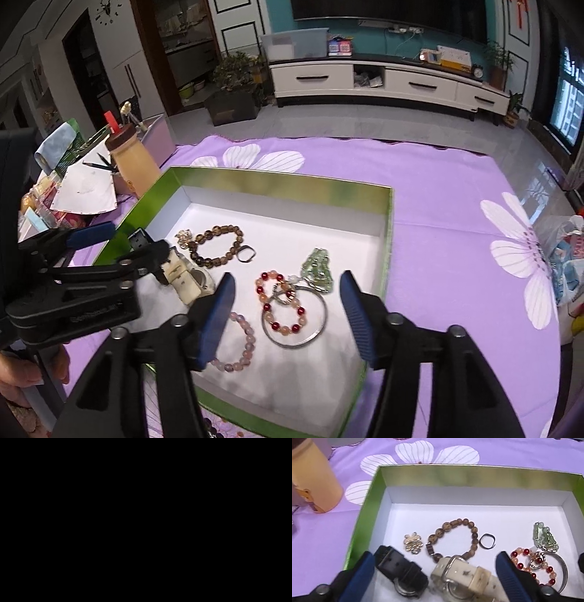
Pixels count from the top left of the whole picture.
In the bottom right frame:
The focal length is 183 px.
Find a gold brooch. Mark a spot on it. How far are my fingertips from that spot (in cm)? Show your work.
Where the fingertips would meet: pixel (434, 551), depth ≈ 13.1 cm
Gold brooch: pixel (413, 543), depth ≈ 21.2 cm
Ahead = object depth − fingertip depth = 21.2 − 13.1 = 8.1 cm
Right of the fingertips ≈ -2.5 cm
Down from the fingertips ≈ 1.2 cm
Straight-line distance = √(ahead² + right² + down²) = √(8.1² + (-2.5)² + 1.2²) = 8.6 cm
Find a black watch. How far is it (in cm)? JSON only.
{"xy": [401, 573], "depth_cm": 14.0}
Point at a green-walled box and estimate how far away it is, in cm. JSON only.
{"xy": [363, 520], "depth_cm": 16.8}
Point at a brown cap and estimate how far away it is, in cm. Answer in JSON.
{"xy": [293, 439], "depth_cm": 16.3}
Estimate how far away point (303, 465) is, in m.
0.195
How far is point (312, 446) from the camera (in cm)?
20.1
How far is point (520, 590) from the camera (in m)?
0.071
